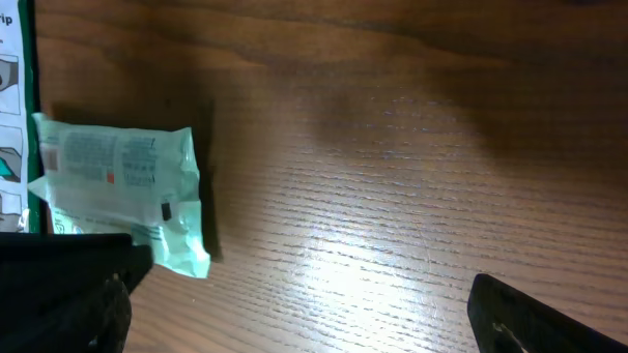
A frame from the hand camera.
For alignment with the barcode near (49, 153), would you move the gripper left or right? Left.
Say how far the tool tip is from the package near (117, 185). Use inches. 5.3 in.
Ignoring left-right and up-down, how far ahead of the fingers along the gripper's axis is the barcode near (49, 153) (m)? 0.121 m.
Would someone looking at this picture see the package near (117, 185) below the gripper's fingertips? No.
